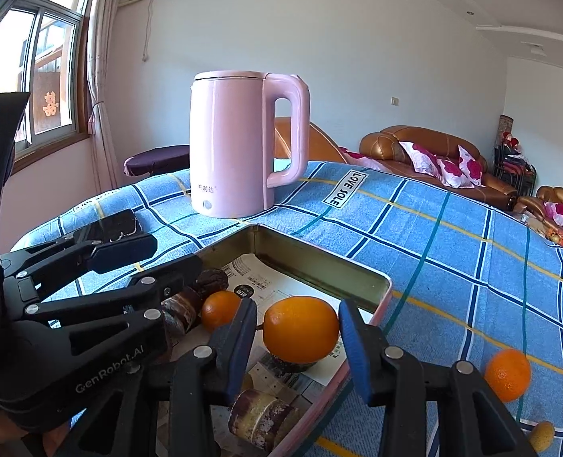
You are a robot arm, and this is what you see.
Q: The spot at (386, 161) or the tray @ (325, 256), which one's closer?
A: tray @ (325, 256)
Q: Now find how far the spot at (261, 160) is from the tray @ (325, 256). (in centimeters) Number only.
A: 19.7
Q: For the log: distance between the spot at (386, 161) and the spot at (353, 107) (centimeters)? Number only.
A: 68.1
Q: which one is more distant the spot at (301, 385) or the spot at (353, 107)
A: spot at (353, 107)
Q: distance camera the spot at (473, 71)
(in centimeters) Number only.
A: 213.9
